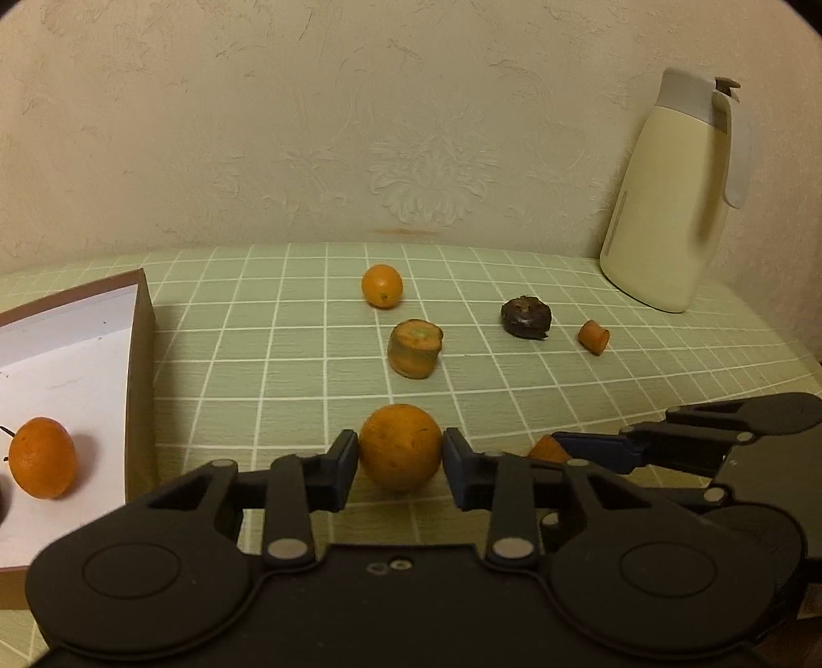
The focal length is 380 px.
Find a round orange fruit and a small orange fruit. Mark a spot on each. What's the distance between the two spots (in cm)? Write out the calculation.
Round orange fruit: at (400, 437), depth: about 14.2 cm
Small orange fruit: at (380, 283), depth: about 27.8 cm
Offset across the image: about 8.2 cm
Depth offset = 27.8 - 14.2 = 13.6 cm
Straight-line distance = sqrt(offset across the image^2 + depth offset^2) = sqrt(8.2^2 + 13.6^2) = 15.9 cm
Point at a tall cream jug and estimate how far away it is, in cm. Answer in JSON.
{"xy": [689, 168], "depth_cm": 26.3}
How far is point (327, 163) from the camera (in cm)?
34.6
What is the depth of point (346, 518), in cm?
15.9
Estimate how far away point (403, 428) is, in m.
0.144
